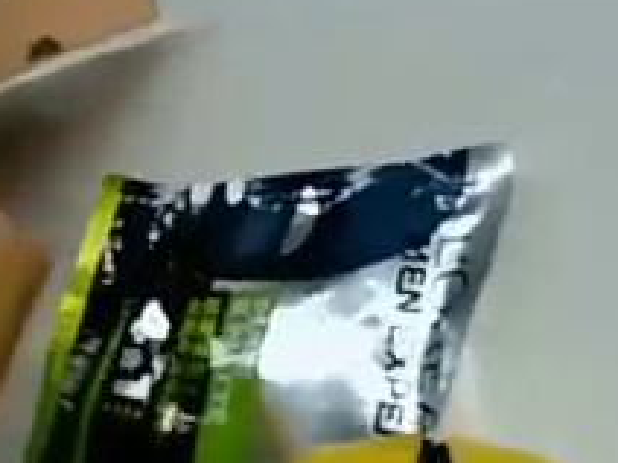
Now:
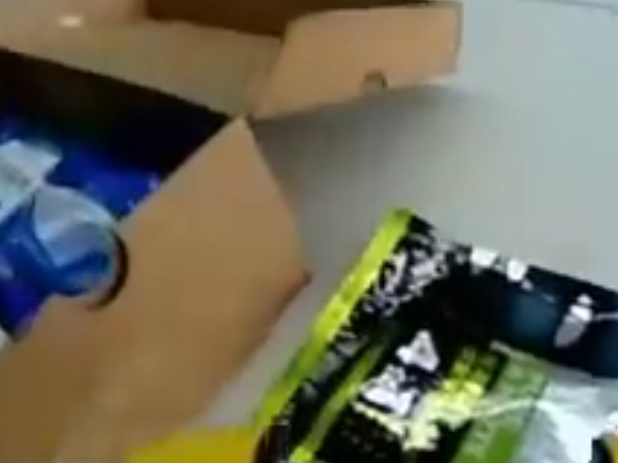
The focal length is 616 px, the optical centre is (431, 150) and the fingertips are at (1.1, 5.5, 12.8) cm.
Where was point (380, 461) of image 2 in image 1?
[135, 460]
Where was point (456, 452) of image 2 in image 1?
[200, 425]
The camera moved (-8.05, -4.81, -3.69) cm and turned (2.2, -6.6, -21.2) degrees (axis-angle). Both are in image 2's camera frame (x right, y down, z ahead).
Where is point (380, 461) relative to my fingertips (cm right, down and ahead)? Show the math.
In image 1: (135, 460)
Lens distortion: too large to triangulate
Depth: about 19.4 cm
Right of the camera: about -1.8 cm
Down from the camera: about 10.8 cm
Offset = (right, down, depth) - fingertips = (-1.8, 10.8, 19.4) - (1.1, 5.5, 12.8) = (-2.9, 5.3, 6.6) cm
Between the fingers? no
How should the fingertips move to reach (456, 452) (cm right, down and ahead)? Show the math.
In image 1: (200, 425)
Lens distortion: too large to triangulate
Depth: about 19.2 cm
Right of the camera: about 0.8 cm
Down from the camera: about 10.3 cm
Offset = (right, down, depth) - fingertips = (0.8, 10.3, 19.2) - (1.1, 5.5, 12.8) = (-0.3, 4.8, 6.4) cm
Between the fingers? no
